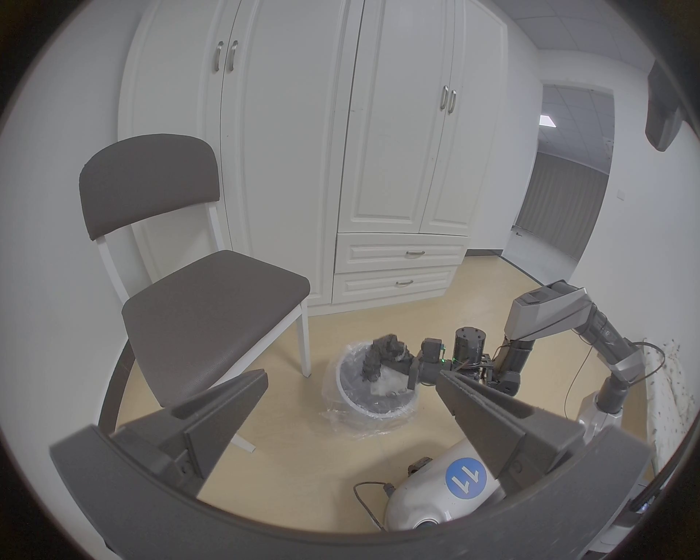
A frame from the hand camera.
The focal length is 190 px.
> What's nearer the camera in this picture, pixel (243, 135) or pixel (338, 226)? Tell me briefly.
Pixel (243, 135) is nearer.
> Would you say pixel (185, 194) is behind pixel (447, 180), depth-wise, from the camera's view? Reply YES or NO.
NO
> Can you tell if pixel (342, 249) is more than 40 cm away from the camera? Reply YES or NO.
YES
